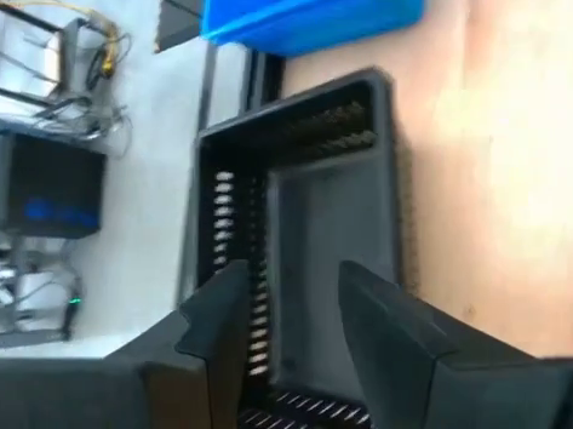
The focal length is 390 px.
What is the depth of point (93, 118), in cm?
240.8
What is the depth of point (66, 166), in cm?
206.7
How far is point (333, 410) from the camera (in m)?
0.191
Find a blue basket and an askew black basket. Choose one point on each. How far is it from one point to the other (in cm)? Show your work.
Blue basket: at (285, 23), depth: about 20.9 cm
Askew black basket: at (298, 212), depth: about 23.4 cm
Offset across the image: about 10.1 cm
Depth offset = 23.4 - 20.9 = 2.5 cm
Straight-line distance = sqrt(offset across the image^2 + depth offset^2) = sqrt(10.1^2 + 2.5^2) = 10.4 cm
